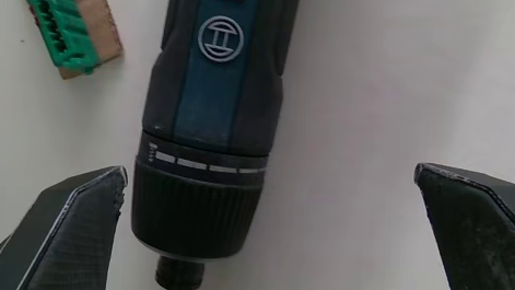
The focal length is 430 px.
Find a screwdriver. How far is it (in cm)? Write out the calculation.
Position in the image: (214, 91)
Endpoints: (144, 127), (269, 152)
Span in the image = √((269 − 144)² + (152 − 127)²) = 127 px
True span ≈ 3.6 cm
Depth = focal length × true span / span in the image = 430 × 3.6 / 127 = 12.2 cm
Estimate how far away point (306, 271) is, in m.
0.14
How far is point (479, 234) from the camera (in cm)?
7.8
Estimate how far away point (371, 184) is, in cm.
13.4
